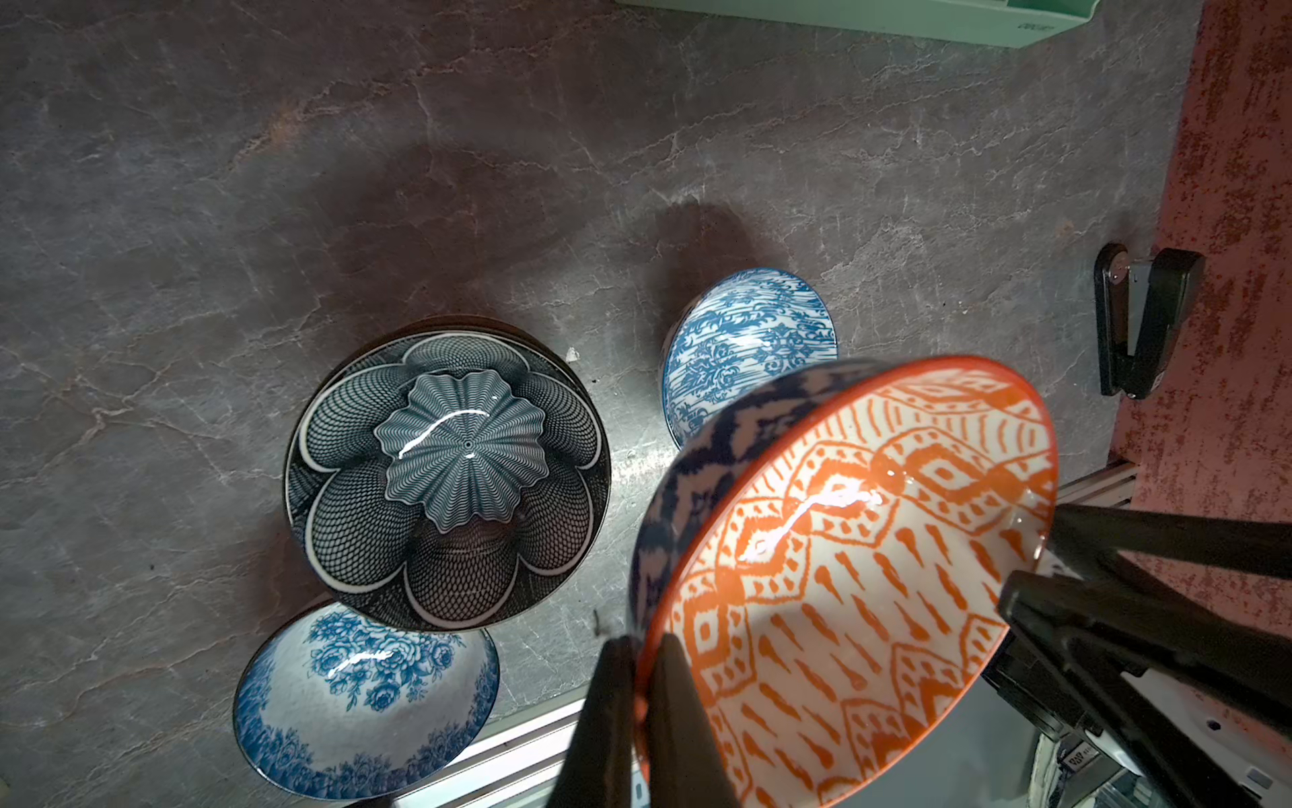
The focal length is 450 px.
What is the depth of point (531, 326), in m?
0.268
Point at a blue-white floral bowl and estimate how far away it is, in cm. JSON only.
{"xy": [361, 702], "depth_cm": 26.6}
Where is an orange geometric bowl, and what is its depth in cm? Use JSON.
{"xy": [850, 509], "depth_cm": 14.9}
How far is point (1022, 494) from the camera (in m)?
0.119
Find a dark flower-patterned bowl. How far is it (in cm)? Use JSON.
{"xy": [446, 475], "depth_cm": 21.1}
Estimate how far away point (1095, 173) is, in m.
0.403
